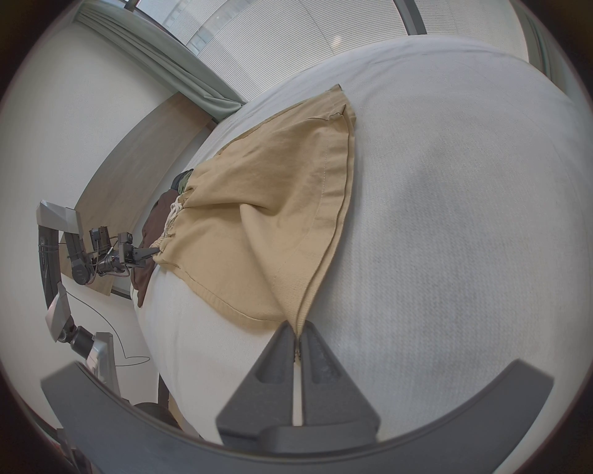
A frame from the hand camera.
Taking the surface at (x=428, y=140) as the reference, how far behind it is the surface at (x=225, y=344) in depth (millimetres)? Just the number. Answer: 28
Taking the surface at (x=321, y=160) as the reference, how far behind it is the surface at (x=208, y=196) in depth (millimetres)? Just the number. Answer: 66
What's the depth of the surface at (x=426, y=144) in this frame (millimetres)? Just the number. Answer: 103
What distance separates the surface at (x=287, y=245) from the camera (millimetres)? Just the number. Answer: 125
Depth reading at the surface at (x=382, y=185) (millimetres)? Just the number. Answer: 114
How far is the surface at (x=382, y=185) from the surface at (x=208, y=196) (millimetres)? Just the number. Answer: 208
